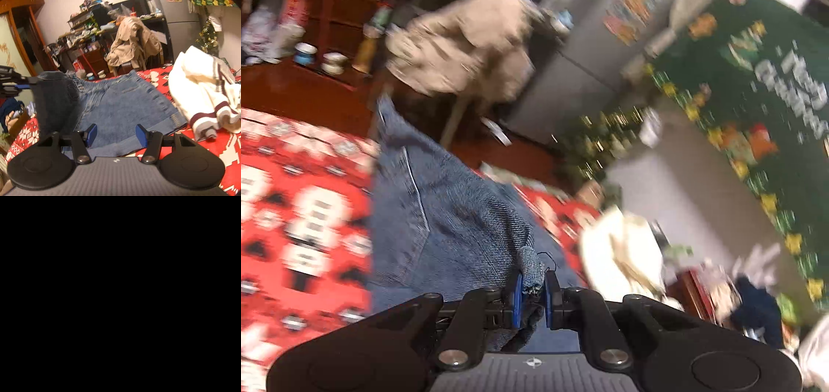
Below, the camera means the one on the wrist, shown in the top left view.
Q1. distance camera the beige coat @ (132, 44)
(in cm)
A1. 93.8 cm

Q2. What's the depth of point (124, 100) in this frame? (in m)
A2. 0.334 m

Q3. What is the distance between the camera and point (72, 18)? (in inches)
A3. 65.2 in

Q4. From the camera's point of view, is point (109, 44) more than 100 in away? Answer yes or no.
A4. no

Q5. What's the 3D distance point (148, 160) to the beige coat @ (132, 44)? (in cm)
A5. 104.6 cm

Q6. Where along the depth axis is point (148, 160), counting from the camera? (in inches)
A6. 2.1 in

